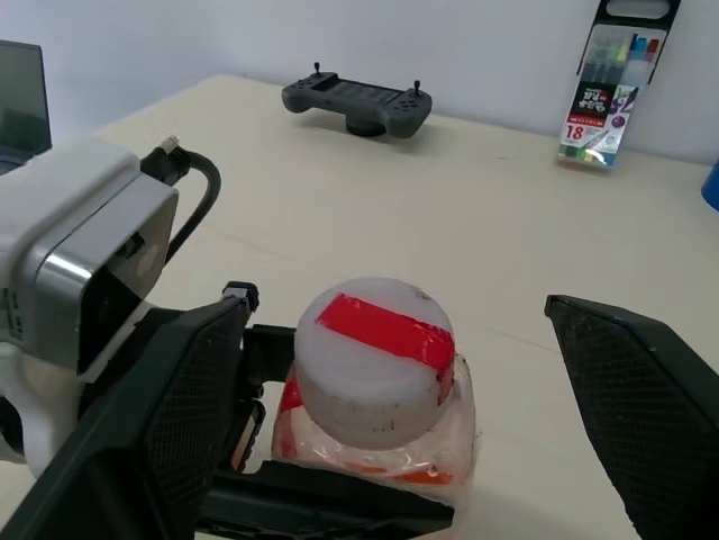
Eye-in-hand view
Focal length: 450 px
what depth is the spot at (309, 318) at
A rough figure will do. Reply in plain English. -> From the lens, the spot at (309, 318) is about 12 cm away.
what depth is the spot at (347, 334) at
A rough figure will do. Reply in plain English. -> From the lens, the spot at (347, 334) is about 11 cm away.
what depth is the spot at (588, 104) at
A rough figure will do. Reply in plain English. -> From the lens, the spot at (588, 104) is about 52 cm away.
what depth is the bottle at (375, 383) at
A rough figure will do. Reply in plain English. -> From the lens, the bottle at (375, 383) is about 10 cm away.
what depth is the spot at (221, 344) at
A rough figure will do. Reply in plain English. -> From the lens, the spot at (221, 344) is about 9 cm away.
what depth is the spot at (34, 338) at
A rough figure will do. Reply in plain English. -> From the lens, the spot at (34, 338) is about 10 cm away.
